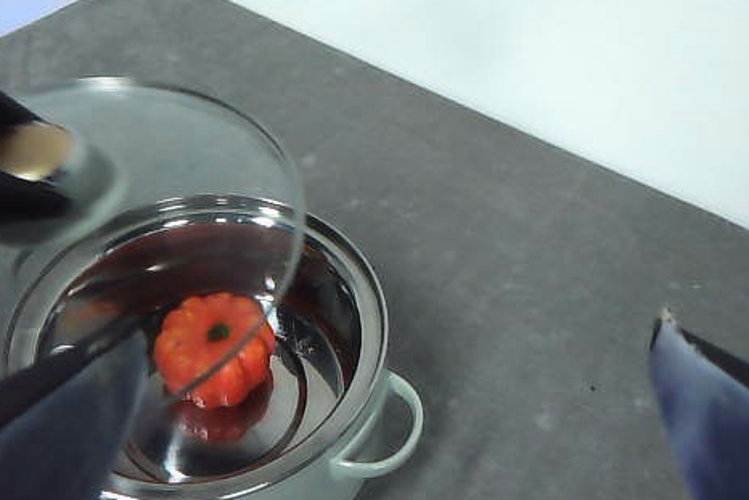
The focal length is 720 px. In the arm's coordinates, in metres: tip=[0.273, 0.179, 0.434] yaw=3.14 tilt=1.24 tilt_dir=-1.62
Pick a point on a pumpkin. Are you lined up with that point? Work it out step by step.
Pumpkin: at (214, 349)
Going straight down, the gripper lands: below the image
Gap right in the image: about -0.080 m
Gap up in the image: about 0.222 m
Image right, in the arm's axes = (cos(yaw), sin(yaw)) = (cos(3.14), sin(3.14)) = (-1.000, 0.002)
Image up, in the arm's axes = (-sin(yaw), cos(yaw)) = (-0.002, -1.000)
Move = gap right * image right + gap up * image up = -0.080 * (-1.000, 0.002) + 0.222 * (-0.002, -1.000) = (0.080, -0.222) m
Target = tip + move = (0.273, 0.179) + (0.080, -0.222) = (0.353, -0.043) m
Length of the move = sqrt(0.080^2 + (-0.222)^2) = 0.236 m
Lined up (within 0.02 m)? 0.236 >= 0.02, so no
